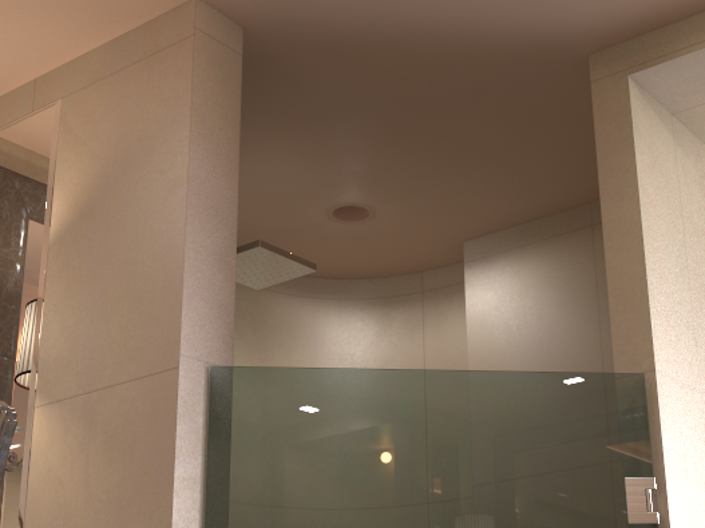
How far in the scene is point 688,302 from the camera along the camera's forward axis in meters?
2.32

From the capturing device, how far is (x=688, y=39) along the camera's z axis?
2.29m

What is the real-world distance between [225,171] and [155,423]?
491mm

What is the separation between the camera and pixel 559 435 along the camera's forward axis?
18.7ft

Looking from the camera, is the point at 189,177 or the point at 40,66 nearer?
the point at 189,177

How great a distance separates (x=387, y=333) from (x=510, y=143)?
92 cm

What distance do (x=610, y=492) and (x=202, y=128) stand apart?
391cm

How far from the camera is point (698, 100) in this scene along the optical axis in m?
2.44

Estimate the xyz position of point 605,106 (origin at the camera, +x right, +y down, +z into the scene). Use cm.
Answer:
(51, -32, 237)

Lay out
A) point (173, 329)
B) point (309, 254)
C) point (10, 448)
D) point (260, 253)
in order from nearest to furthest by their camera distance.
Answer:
point (173, 329) < point (10, 448) < point (260, 253) < point (309, 254)

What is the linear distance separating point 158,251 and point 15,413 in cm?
43

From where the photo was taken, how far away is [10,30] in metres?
2.39

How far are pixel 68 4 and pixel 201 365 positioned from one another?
756mm

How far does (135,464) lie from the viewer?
2.00 meters

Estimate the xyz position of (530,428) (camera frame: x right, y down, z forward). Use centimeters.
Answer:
(87, 80, 572)

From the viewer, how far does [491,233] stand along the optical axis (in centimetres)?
328

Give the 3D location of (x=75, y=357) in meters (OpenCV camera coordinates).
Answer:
(-0.49, 0.17, 2.19)

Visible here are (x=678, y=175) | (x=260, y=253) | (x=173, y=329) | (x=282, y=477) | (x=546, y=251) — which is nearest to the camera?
(x=173, y=329)

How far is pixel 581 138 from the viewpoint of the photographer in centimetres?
277

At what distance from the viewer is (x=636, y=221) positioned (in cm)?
224

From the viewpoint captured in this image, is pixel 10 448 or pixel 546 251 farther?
pixel 546 251

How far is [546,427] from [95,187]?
381cm
